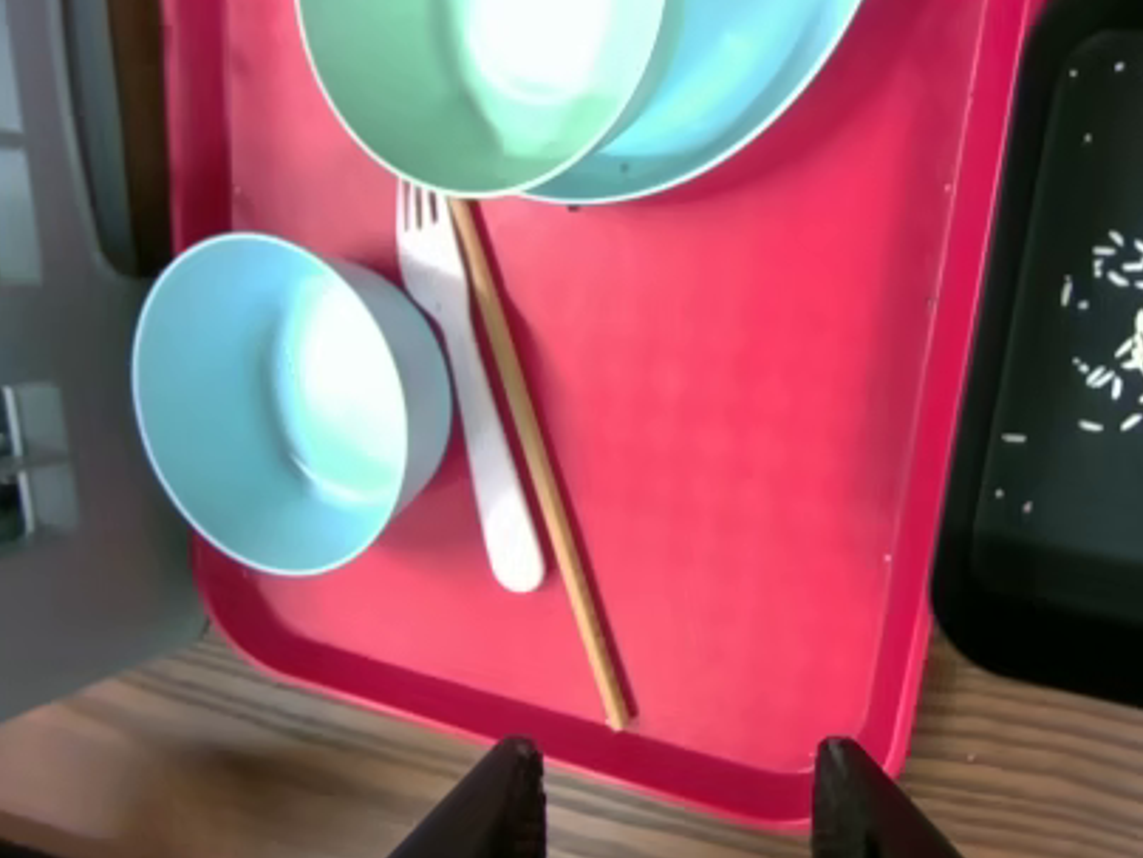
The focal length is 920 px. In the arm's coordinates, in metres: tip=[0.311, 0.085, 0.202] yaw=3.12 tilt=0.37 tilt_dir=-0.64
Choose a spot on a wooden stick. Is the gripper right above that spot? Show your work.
Wooden stick: at (479, 270)
Where the gripper would land: (882, 419)
Offset right in the picture ≈ -0.139 m
Offset up in the picture ≈ 0.044 m
Picture right, in the arm's axes = (cos(yaw), sin(yaw)) = (cos(3.12), sin(3.12)) = (-1.000, 0.022)
Picture up, in the arm's axes = (-sin(yaw), cos(yaw)) = (-0.022, -1.000)
Move = offset right × picture right + offset up × picture up = -0.139 × (-1.000, 0.022) + 0.044 × (-0.022, -1.000) = (0.138, -0.047) m
Target = tip + move = (0.311, 0.085) + (0.138, -0.047) = (0.449, 0.038) m
Distance to move = √(0.138² + (-0.047)²) = 0.146 m
Lined up (within 0.02 m)? 0.146 ≥ 0.02, so no
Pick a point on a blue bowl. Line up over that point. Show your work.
Blue bowl: at (292, 386)
Where the gripper would land: (882, 419)
Offset right in the picture ≈ -0.228 m
Offset up in the picture ≈ -0.002 m
Picture right, in the arm's axes = (cos(yaw), sin(yaw)) = (cos(3.12), sin(3.12)) = (-1.000, 0.022)
Picture up, in the arm's axes = (-sin(yaw), cos(yaw)) = (-0.022, -1.000)
Move = offset right × picture right + offset up × picture up = -0.228 × (-1.000, 0.022) + (-0.002) × (-0.022, -1.000) = (0.228, -0.003) m
Target = tip + move = (0.311, 0.085) + (0.228, -0.003) = (0.539, 0.082) m
Distance to move = √(0.228² + (-0.003)²) = 0.228 m
Lined up already (within 0.02 m)? 0.228 ≥ 0.02, so no
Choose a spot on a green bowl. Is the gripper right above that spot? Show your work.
Green bowl: at (479, 35)
Where the gripper would land: (882, 419)
Offset right in the picture ≈ -0.136 m
Offset up in the picture ≈ 0.121 m
Picture right, in the arm's axes = (cos(yaw), sin(yaw)) = (cos(3.12), sin(3.12)) = (-1.000, 0.022)
Picture up, in the arm's axes = (-sin(yaw), cos(yaw)) = (-0.022, -1.000)
Move = offset right × picture right + offset up × picture up = -0.136 × (-1.000, 0.022) + 0.121 × (-0.022, -1.000) = (0.133, -0.124) m
Target = tip + move = (0.311, 0.085) + (0.133, -0.124) = (0.444, -0.039) m
Distance to move = √(0.133² + (-0.124)²) = 0.182 m
Lined up (within 0.02 m)? 0.182 ≥ 0.02, so no
